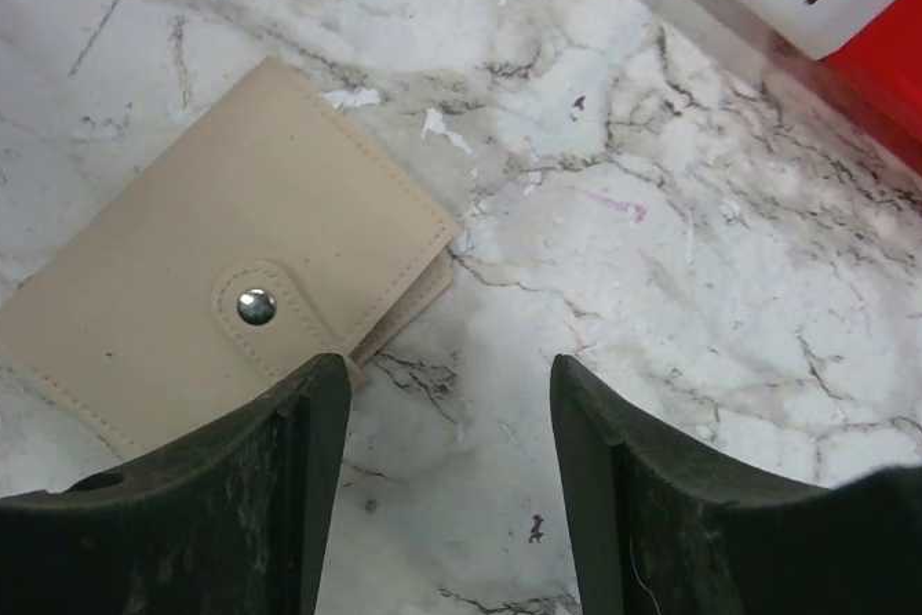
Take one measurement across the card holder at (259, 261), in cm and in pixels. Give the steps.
Physical size ≈ 10.6 cm
Edge pixels: (92, 428), (381, 150)
Size in the image = sqrt((381 - 92)^2 + (428 - 150)^2) = 401 px
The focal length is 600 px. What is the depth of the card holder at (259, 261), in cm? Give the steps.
Depth = focal length * physical size / size in the image = 600 * 10.6 / 401 = 15.9 cm
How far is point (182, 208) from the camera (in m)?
0.16
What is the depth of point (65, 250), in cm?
15.3
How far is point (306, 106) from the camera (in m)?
0.16
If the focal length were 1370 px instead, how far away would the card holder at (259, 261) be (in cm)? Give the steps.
Depth = focal length * physical size / size in the image = 1370 * 10.6 / 401 = 36.2 cm
